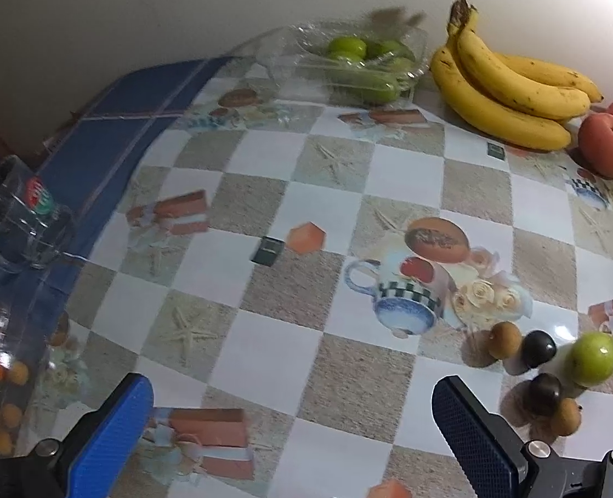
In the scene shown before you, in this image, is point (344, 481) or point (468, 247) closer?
point (344, 481)

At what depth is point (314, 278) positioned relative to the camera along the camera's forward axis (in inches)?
9.87

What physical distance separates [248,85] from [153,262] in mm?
269

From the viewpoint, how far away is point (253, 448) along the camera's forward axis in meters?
0.191

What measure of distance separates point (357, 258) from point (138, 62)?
22.51 inches

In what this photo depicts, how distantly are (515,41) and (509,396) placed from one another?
0.404m

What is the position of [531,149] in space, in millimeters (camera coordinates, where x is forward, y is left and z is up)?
(292, -241, 111)

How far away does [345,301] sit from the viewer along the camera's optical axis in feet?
0.783

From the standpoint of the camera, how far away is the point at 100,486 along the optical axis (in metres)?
0.057

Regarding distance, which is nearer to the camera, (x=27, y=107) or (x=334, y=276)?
(x=334, y=276)

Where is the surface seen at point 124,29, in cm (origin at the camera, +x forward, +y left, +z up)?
(45.3, 32.1, 41.2)

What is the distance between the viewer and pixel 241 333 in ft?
0.775

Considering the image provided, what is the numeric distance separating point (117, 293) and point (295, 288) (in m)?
0.164

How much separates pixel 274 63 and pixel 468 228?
26.6 centimetres

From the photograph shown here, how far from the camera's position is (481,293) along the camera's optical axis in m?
0.225

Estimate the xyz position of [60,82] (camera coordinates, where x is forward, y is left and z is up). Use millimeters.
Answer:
(584, 588, 426)

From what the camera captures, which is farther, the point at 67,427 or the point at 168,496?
the point at 67,427

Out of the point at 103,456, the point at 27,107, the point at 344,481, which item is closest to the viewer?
the point at 103,456

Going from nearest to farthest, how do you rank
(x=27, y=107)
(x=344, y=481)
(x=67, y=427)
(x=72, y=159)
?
(x=344, y=481), (x=67, y=427), (x=72, y=159), (x=27, y=107)

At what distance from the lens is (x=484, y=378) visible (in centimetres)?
19.5

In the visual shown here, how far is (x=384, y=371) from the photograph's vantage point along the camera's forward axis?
20.9cm

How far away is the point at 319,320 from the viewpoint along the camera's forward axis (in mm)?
234

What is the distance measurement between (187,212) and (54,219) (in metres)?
0.166
